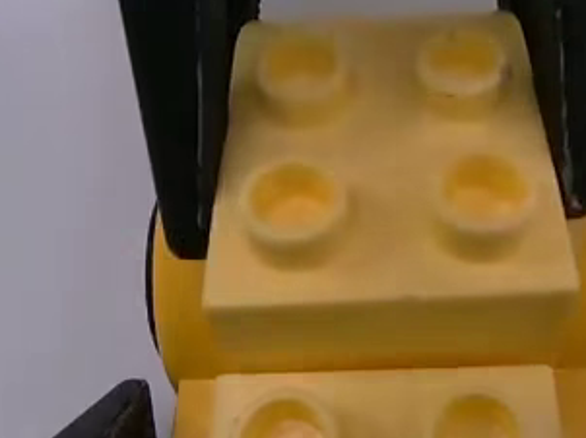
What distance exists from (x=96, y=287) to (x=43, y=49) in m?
0.057

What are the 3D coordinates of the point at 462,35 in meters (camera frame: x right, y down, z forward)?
(0.019, -0.021, 0.083)

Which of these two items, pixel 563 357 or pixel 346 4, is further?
pixel 346 4

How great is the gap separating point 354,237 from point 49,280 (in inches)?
2.85

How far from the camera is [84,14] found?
16.2 cm

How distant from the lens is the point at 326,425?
0.219 ft

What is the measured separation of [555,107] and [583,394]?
31 millimetres

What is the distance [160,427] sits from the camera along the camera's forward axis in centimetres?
11.4

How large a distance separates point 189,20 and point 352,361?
0.035 meters

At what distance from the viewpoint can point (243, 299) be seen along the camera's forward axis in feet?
0.238

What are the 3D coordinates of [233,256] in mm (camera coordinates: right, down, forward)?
(-5, 3, 75)

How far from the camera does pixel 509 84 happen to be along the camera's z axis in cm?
8.1

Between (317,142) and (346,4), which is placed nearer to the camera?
(317,142)

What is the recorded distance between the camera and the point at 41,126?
14.7 cm

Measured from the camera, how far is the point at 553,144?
78 mm

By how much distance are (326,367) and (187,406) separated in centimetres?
2.1

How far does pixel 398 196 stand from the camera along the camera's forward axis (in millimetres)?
76

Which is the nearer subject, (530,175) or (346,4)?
(530,175)

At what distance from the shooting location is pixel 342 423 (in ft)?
0.225

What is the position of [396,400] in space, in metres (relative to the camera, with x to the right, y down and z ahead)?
(0.009, 0.016, 0.069)
